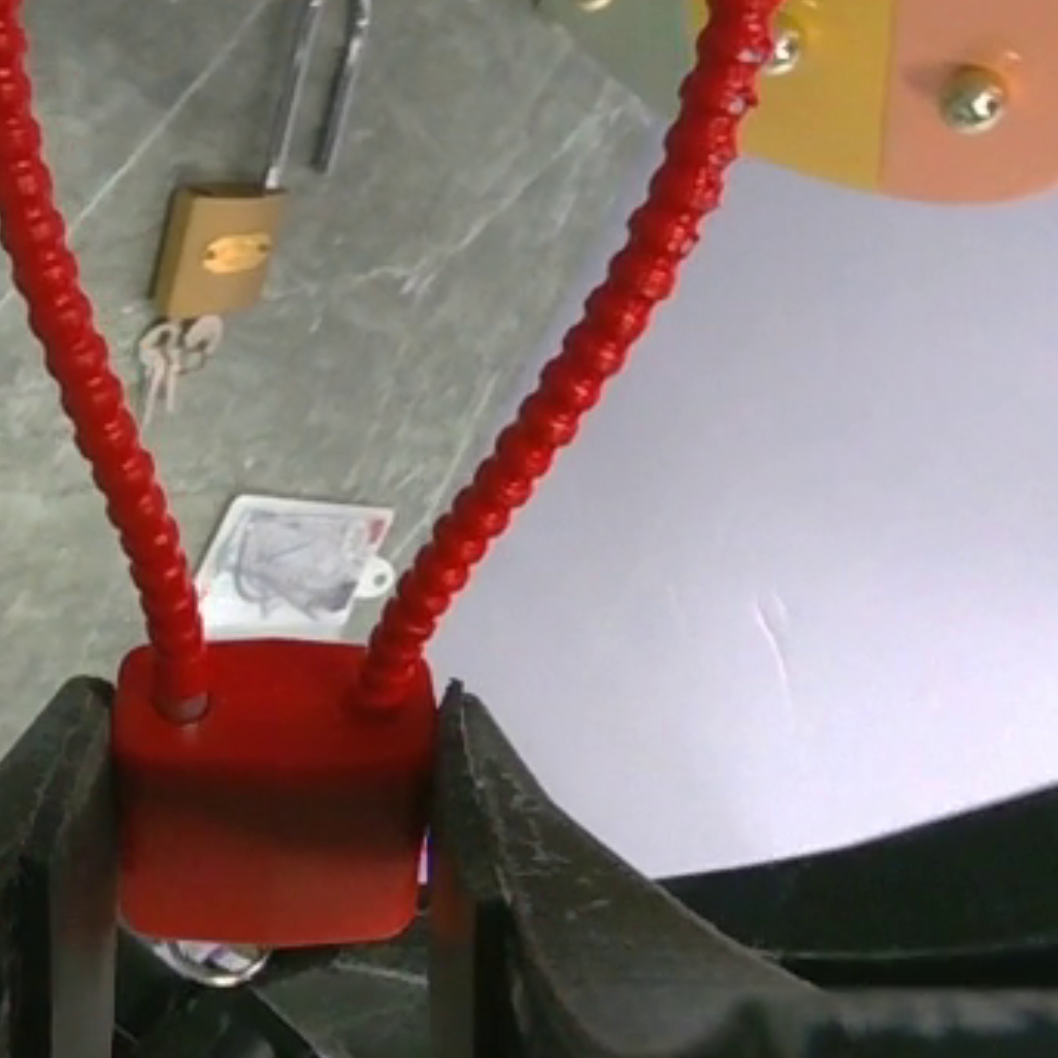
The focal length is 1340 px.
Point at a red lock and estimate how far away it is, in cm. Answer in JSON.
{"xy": [273, 793], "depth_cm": 13.2}
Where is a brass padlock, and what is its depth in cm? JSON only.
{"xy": [221, 230], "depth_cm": 47.8}
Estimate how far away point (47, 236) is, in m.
0.104
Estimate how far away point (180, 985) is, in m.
0.613
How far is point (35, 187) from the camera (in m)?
0.103
